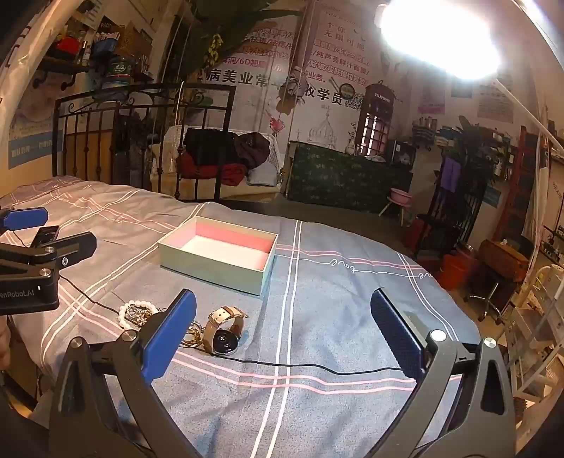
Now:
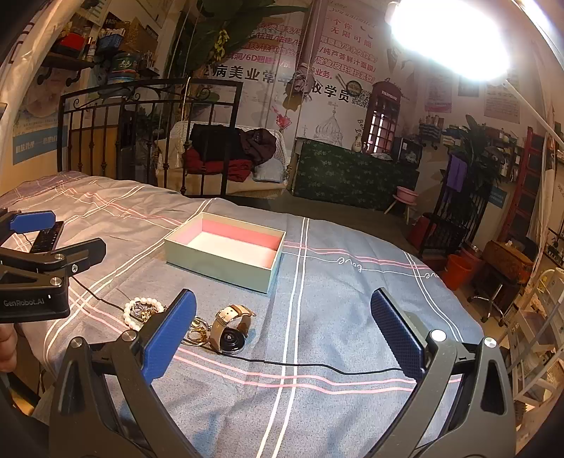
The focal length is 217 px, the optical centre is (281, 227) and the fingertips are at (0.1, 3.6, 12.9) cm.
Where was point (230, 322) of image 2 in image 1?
[222, 323]
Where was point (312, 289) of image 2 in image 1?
[305, 291]
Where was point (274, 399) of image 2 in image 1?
[267, 399]
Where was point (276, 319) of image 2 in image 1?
[269, 321]
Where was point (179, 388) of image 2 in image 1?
[174, 389]
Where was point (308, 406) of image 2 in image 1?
[301, 406]
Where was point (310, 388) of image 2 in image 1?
[303, 388]
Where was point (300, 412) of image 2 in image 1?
[293, 412]
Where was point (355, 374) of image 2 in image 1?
[348, 374]
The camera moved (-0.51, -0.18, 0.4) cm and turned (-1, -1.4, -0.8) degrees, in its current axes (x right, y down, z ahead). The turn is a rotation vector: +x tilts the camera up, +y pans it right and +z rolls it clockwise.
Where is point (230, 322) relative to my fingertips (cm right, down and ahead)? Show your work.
Match in image 1: (222, 323)
Lens distortion: too large to triangulate
Depth: about 21.4 cm
Right of the camera: about -5.5 cm
Down from the camera: about 10.2 cm
From the fingertips = (right, down, depth) - fingertips = (-5.5, 10.2, 21.4) - (0.1, 3.6, 12.9) = (-5.6, 6.6, 8.5) cm
Between the fingers? no
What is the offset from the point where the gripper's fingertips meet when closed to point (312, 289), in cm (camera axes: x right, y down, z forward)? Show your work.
Match in image 1: (305, 291)
Lens distortion: small
Corrected for the turn = (305, 291) rotated by (1, 1.4, 0.8) degrees = (309, 287)
Shift in x = 309 - 312 = -3 px, too small to triangulate
Depth: about 37.4 cm
Right of the camera: about 5.7 cm
Down from the camera: about 11.1 cm
From the fingertips = (right, down, depth) - fingertips = (5.7, 11.1, 37.4) - (0.1, 3.6, 12.9) = (5.6, 7.5, 24.5) cm
Between the fingers? no
